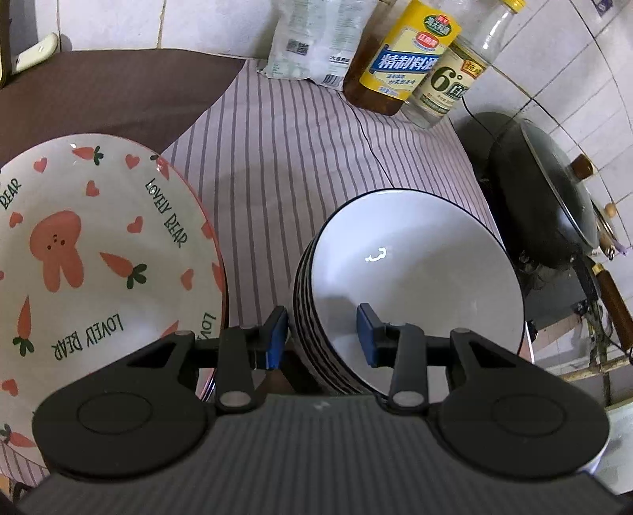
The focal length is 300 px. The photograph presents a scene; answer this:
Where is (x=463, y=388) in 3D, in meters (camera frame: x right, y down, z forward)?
(0.036, 0.034, 0.060)

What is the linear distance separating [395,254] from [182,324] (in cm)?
13.9

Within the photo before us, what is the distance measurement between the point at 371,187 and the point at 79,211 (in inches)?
9.91

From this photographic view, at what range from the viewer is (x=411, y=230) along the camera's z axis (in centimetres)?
18.9

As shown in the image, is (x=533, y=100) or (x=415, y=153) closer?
(x=415, y=153)

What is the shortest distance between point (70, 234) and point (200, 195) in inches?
4.06

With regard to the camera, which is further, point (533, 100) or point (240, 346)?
point (533, 100)

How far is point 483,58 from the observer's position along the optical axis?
0.266 m

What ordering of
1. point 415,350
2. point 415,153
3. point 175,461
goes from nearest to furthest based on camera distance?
1. point 175,461
2. point 415,350
3. point 415,153

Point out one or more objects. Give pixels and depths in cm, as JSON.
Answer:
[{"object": "lidded dark wok", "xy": [554, 206], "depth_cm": 29.4}, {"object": "plastic bag", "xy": [316, 40], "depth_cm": 26.1}, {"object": "striped cloth", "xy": [297, 158], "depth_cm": 26.2}]

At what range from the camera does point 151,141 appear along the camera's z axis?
210 mm

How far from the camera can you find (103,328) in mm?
128

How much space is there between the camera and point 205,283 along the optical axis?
0.145 metres

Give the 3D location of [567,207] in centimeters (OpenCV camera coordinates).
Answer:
(35.3, -5.7, 30.4)

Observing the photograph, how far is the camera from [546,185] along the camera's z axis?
0.971 ft

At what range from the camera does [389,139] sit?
333 millimetres

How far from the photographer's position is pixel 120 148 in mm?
151

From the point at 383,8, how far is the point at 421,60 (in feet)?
0.266
